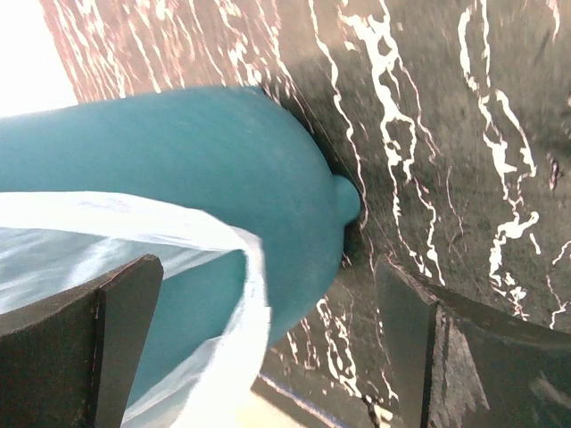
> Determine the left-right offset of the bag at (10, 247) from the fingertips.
From here, 91 millimetres left.
